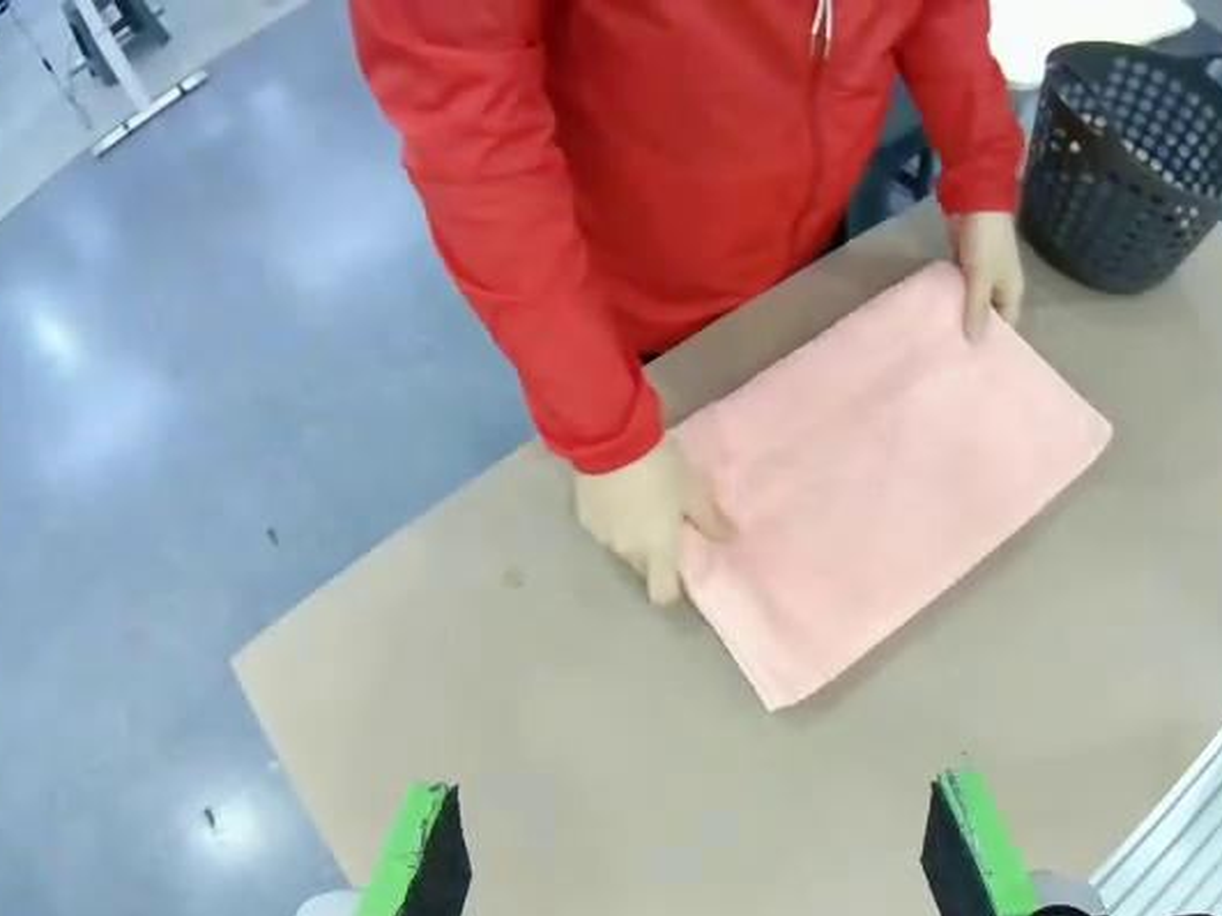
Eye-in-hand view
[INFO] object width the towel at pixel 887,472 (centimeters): 24.7
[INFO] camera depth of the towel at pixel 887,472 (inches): 27.9
